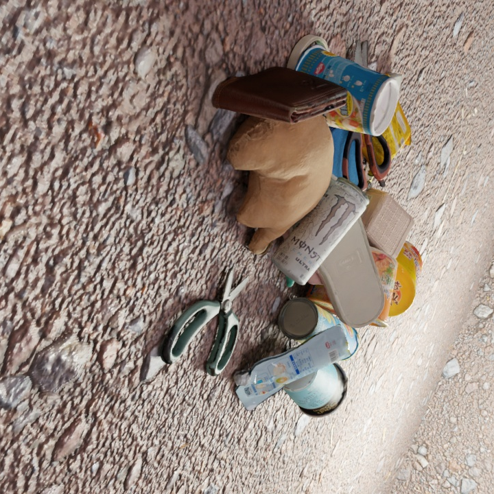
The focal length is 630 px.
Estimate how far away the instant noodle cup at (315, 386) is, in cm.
109.8
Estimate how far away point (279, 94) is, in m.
0.662
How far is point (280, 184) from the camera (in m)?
0.738
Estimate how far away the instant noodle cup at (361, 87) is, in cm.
76.7
